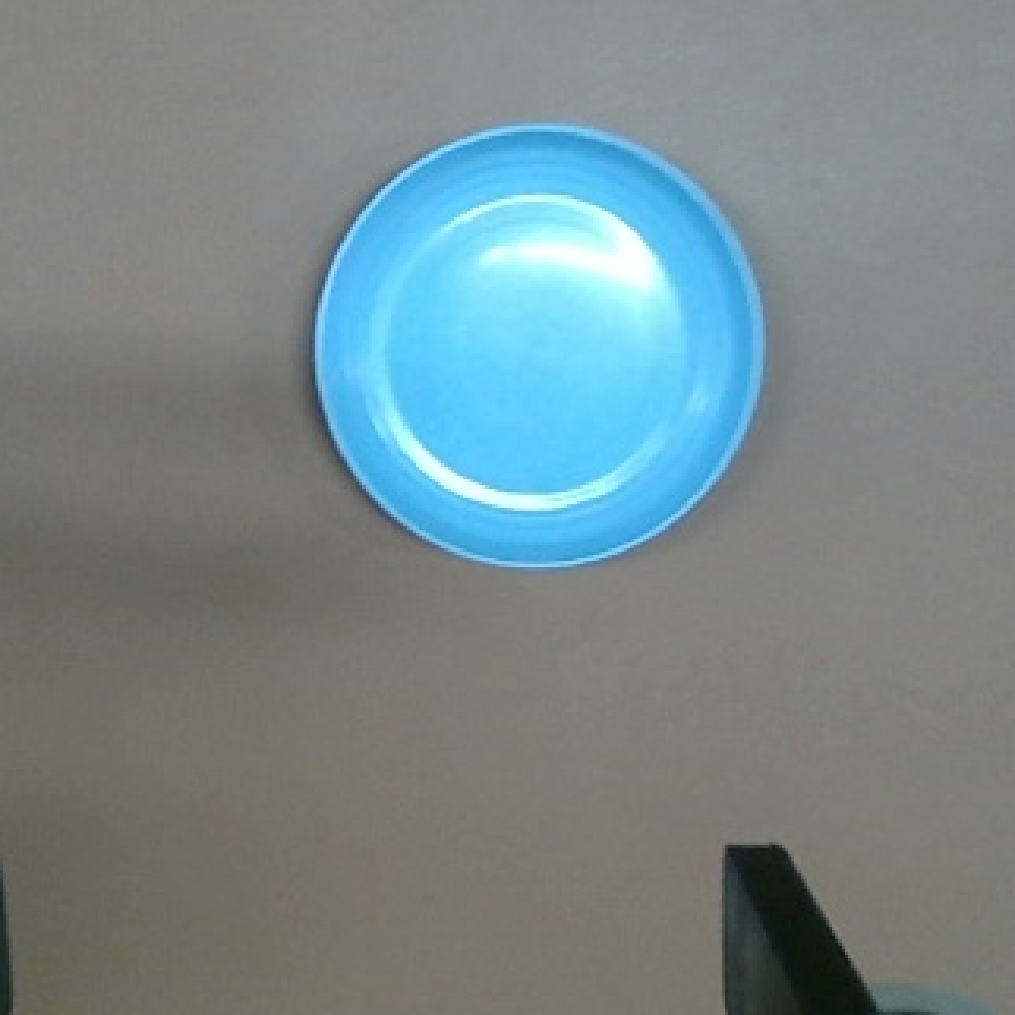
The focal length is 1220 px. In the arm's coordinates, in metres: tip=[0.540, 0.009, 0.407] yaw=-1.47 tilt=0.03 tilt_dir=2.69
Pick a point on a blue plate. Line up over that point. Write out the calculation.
Blue plate: pixel (540, 348)
Going straight down, the gripper lands at: (428, 429)
Error right in the image ≈ 0.052 m
Error up in the image ≈ 0.037 m
Image right, in the arm's axes = (cos(yaw), sin(yaw)) = (cos(-1.47), sin(-1.47)) = (0.101, -0.995)
Image up, in the arm's axes = (-sin(yaw), cos(yaw)) = (0.995, 0.101)
Move = error right · image right + error up · image up = 0.052 · (0.101, -0.995) + 0.037 · (0.995, 0.101) = (0.042, -0.048) m
New position = tip + move = (0.540, 0.009) + (0.042, -0.048) = (0.582, -0.039) m
Distance to move = √(0.042² + (-0.048)²) = 0.064 m
Already lined up (within 0.02 m)? 0.064 ≥ 0.02, so no
